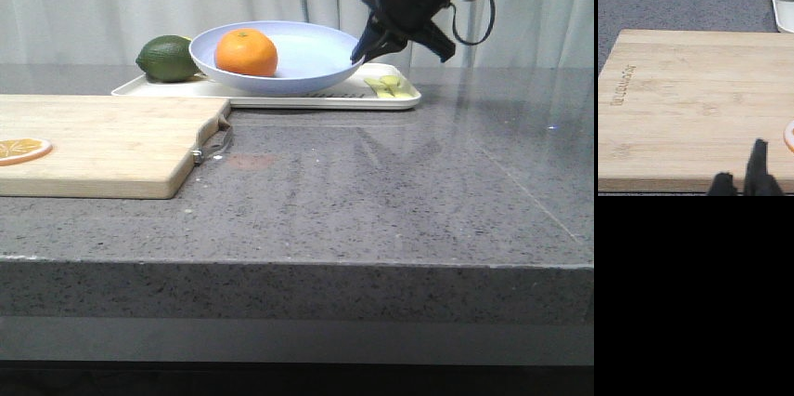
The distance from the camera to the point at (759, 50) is 478 mm.
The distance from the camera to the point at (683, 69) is 447 mm.
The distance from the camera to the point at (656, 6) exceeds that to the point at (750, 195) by 513 mm.
